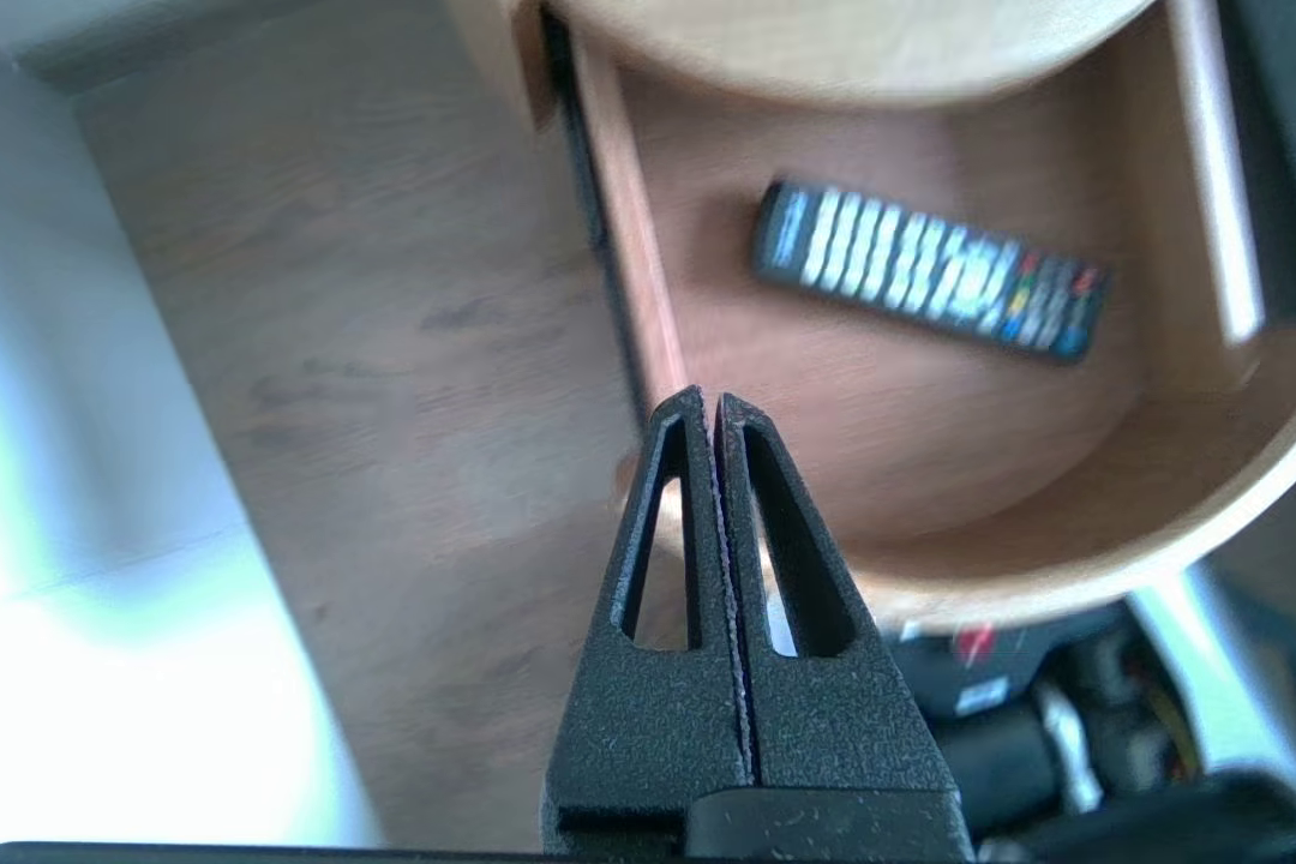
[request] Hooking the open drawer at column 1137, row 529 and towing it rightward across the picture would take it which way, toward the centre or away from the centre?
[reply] Away from the centre.
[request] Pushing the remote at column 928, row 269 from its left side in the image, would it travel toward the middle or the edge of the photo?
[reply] The edge.
